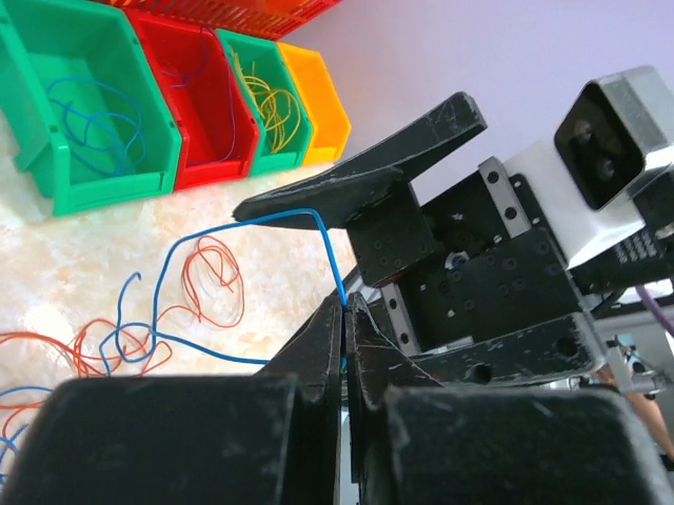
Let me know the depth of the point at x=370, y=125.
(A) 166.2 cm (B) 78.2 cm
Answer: B
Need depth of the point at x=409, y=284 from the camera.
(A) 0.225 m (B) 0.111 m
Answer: A
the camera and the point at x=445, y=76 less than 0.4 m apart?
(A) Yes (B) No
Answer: B
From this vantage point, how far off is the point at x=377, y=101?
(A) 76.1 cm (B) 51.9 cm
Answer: A
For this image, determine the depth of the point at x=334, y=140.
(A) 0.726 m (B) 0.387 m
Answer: A
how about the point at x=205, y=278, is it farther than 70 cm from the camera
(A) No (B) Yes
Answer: A
